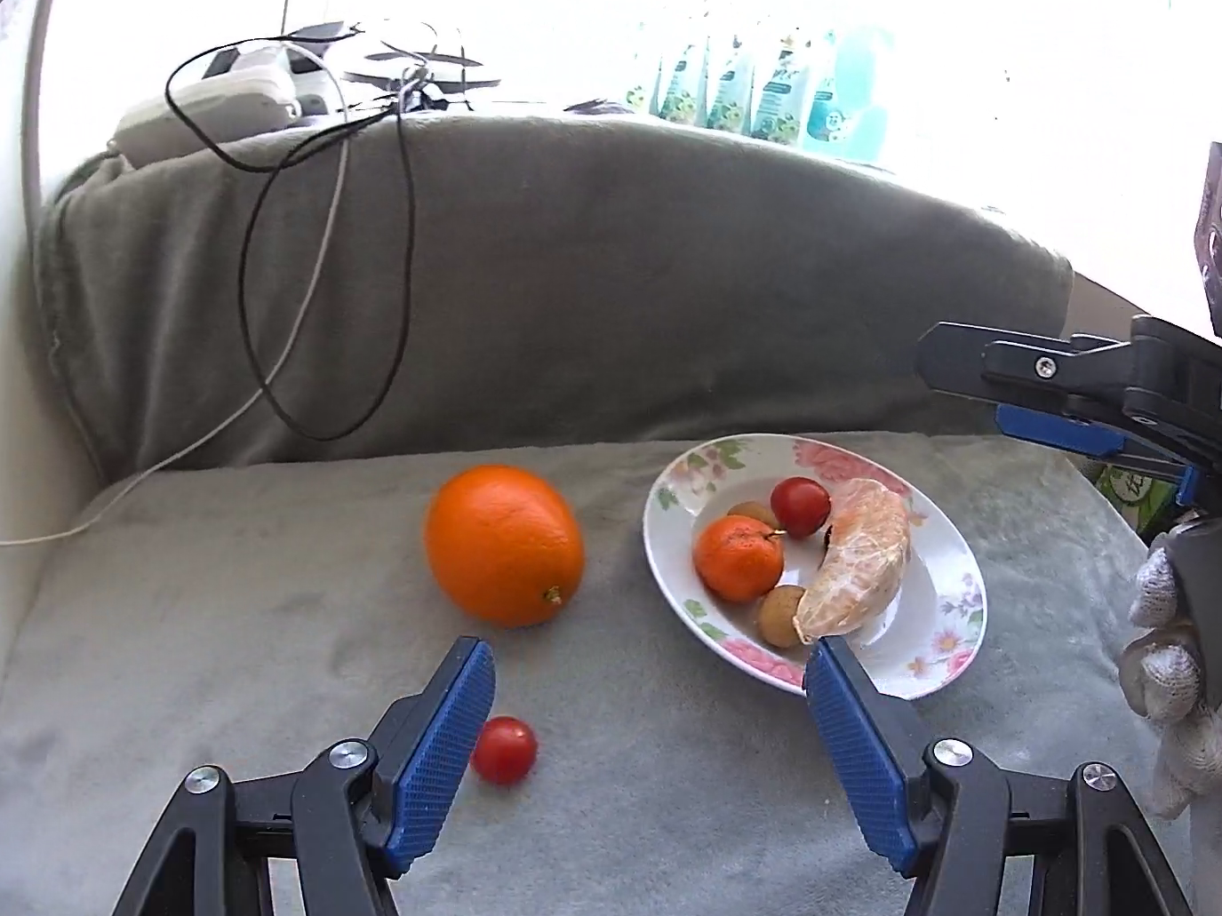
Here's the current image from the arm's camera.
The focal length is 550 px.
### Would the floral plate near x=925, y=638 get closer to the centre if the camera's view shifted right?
Yes.

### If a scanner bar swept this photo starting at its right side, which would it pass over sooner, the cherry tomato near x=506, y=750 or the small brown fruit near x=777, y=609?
The small brown fruit.

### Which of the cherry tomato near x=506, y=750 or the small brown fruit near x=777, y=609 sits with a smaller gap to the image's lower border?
The cherry tomato.

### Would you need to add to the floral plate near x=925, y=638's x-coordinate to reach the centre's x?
No.

